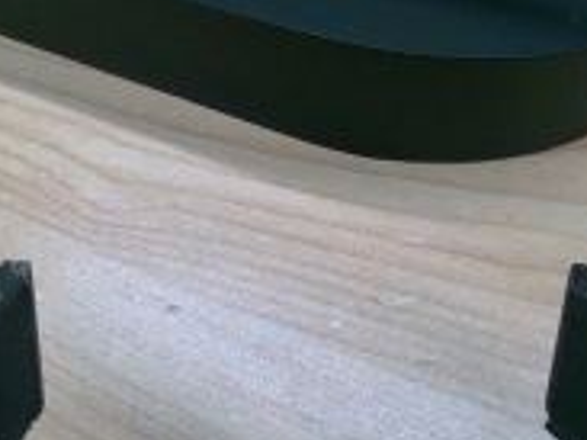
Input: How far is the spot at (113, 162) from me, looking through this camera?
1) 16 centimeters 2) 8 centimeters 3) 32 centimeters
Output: 1
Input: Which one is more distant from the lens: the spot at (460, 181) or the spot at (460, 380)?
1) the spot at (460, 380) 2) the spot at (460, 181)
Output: 2
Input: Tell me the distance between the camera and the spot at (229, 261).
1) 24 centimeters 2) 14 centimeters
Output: 2
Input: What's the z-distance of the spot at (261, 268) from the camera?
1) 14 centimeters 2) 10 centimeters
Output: 1
